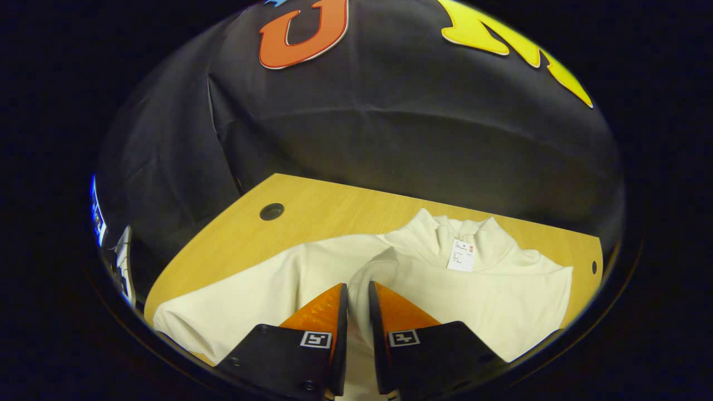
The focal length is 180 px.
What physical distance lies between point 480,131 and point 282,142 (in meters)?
0.44

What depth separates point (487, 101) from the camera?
17.5cm

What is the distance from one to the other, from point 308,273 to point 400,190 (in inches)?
10.20

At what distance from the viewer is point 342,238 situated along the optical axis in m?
0.27

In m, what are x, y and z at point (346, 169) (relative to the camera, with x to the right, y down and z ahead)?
(-0.024, -0.090, 0.389)

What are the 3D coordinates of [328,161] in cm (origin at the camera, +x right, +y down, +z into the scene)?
(-6.7, -11.3, 39.5)

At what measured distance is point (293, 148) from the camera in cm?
41.1

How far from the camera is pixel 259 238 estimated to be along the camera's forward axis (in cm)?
28.5

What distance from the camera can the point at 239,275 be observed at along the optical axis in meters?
0.21

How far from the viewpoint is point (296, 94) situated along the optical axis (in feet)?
1.00

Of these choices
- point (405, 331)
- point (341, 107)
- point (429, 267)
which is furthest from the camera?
point (341, 107)

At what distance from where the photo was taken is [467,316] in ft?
0.46

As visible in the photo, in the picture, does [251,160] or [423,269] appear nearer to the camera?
[423,269]

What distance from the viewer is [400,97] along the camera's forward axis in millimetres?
241

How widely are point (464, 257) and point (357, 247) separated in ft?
0.54

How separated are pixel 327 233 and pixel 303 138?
256 mm

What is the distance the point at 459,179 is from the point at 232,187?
0.74 meters

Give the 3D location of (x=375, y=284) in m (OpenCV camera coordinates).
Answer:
(0.015, 0.076, 0.137)

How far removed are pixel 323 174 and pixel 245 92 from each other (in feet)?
1.25

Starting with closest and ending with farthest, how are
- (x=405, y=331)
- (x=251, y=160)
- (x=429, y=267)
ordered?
(x=405, y=331) < (x=429, y=267) < (x=251, y=160)

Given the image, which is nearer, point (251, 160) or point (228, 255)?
point (228, 255)

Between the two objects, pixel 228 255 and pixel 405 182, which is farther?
pixel 405 182

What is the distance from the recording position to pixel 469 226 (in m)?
0.27
